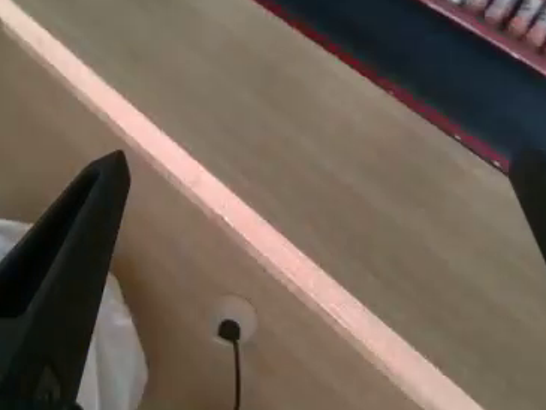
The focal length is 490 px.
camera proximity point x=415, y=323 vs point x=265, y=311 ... Point x=415, y=323
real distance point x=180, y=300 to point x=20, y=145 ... 29.8 centimetres
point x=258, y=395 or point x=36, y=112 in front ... Point x=258, y=395
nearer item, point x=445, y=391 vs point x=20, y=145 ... Point x=445, y=391
